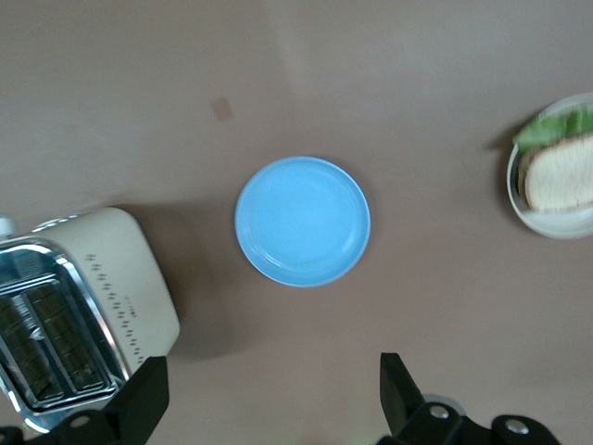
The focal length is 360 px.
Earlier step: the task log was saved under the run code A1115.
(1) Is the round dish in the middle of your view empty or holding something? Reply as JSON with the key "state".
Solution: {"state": "empty"}
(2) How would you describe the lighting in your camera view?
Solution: The lighting is soft and somewhat dim, with gentle shadows beside the objects.
(3) Less than 0.7 m between the lens and the sandwich at (560, 171)? Write 1 for yes and 0 for no.
Solution: 1
(4) Please report the distance between the lens and the blue plate at (302, 221).
Solution: approx. 0.547 m
(5) For this image, determine the depth of the cream toaster at (83, 315).
Solution: approx. 0.402 m
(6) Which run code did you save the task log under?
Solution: Run code A1115
(7) Give me the range from the camera to the beige plate at (556, 223).
Solution: approx. 0.535 m
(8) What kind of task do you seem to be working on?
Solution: It looks like a food preparation task, probably making a sandwich.
